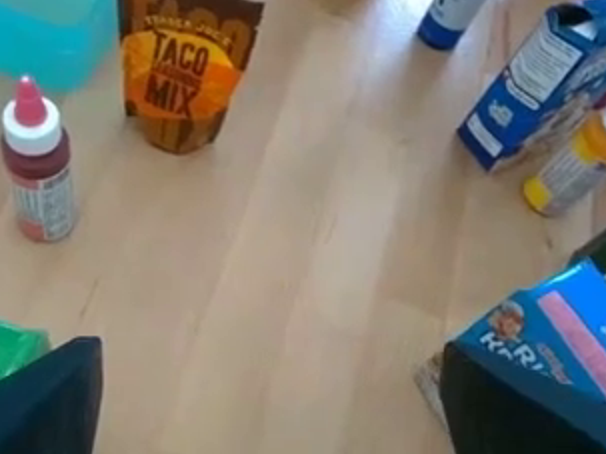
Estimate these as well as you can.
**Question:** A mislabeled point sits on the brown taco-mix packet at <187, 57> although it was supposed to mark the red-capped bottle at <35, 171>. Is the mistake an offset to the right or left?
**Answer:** Right

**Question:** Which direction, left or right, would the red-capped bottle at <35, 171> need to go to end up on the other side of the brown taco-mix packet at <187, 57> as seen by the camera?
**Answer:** Right

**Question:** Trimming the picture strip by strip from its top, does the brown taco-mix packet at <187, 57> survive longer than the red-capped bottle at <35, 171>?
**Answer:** No

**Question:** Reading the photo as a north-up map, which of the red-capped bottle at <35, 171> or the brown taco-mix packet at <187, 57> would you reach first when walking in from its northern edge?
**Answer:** The brown taco-mix packet

